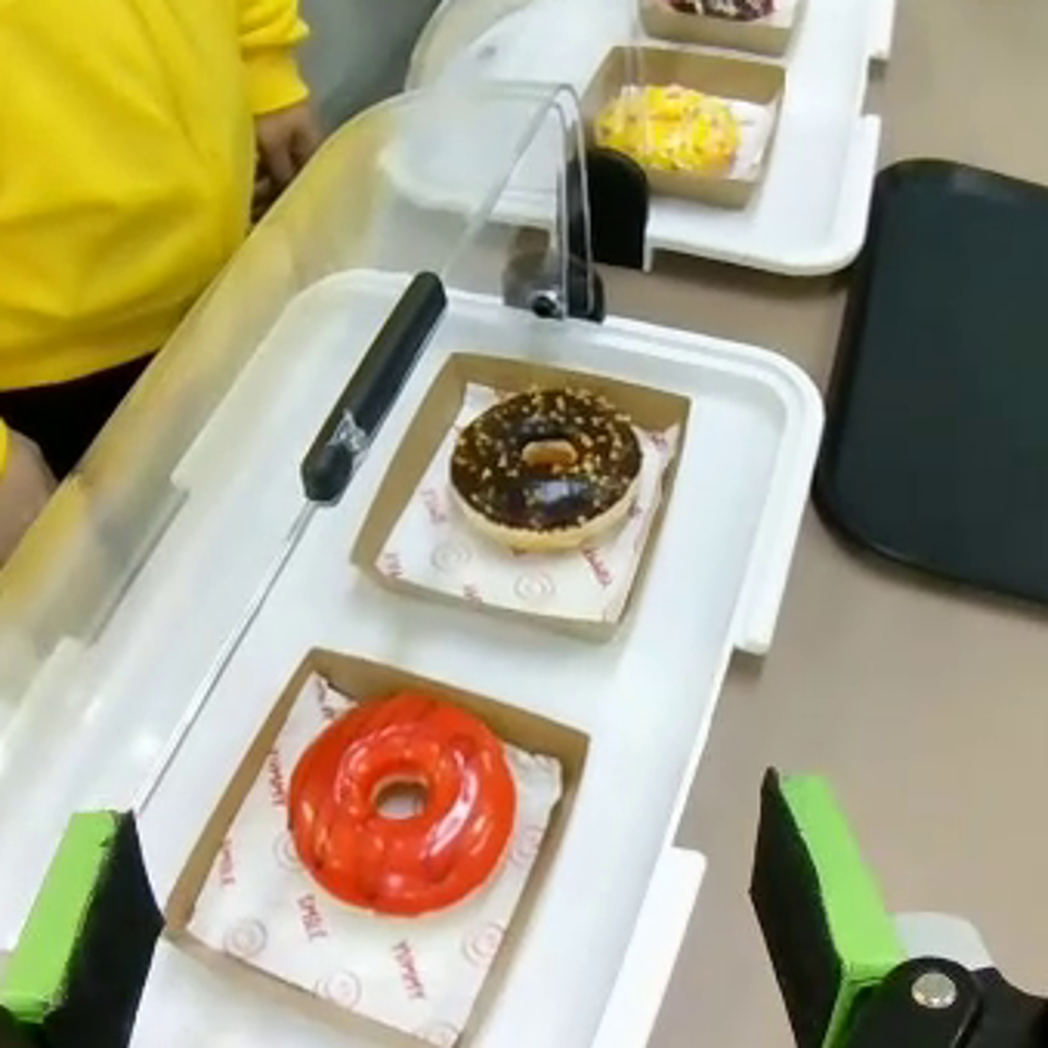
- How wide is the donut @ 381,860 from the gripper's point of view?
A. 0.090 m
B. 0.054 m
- A
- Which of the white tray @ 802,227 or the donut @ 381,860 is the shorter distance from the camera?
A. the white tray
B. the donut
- B
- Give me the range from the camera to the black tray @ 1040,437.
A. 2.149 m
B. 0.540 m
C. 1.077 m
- B
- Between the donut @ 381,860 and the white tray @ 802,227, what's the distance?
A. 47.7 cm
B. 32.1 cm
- A
